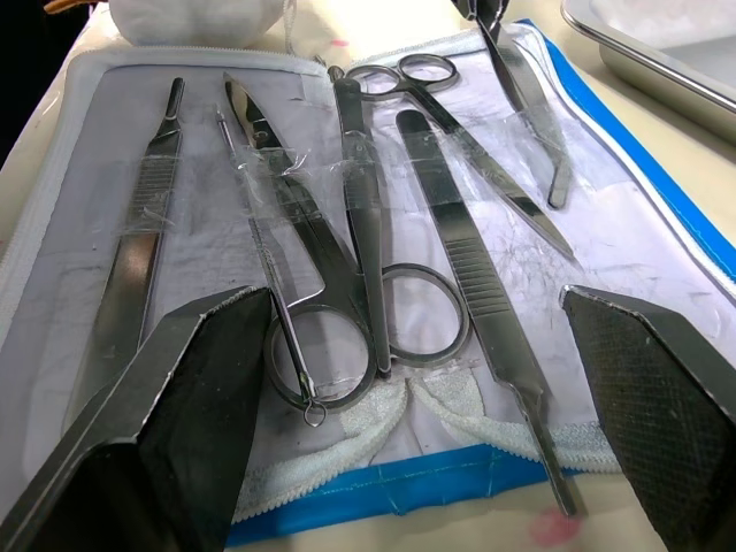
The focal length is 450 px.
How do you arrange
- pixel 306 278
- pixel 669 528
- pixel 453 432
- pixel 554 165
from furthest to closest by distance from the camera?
1. pixel 554 165
2. pixel 306 278
3. pixel 453 432
4. pixel 669 528

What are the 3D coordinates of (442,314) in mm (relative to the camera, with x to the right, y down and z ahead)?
(18, 10, 109)

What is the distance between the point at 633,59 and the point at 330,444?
0.177 m

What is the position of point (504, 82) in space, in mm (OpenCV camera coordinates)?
(54, -75, 176)

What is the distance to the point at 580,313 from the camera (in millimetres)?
92

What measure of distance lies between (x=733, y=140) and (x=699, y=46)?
90mm

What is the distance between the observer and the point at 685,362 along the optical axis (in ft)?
0.204

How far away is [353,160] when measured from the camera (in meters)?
0.142

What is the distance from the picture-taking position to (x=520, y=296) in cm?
11.4

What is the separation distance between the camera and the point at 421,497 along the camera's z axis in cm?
8.4

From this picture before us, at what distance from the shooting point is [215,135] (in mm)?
146

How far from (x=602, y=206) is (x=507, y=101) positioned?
0.200ft

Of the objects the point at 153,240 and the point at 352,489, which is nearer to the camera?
the point at 352,489

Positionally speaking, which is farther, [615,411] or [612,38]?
[612,38]

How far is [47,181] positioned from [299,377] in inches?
3.68

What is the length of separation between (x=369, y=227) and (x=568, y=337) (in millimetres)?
57

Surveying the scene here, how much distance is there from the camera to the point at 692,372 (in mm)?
61

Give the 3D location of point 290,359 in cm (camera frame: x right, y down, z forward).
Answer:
(-1.7, 1.9, 9.9)

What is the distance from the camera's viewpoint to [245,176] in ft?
0.435

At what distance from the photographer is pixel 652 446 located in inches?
2.73

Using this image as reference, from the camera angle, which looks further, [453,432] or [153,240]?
[153,240]

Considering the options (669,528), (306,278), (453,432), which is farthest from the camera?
(306,278)

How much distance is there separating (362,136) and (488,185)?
4.5 cm
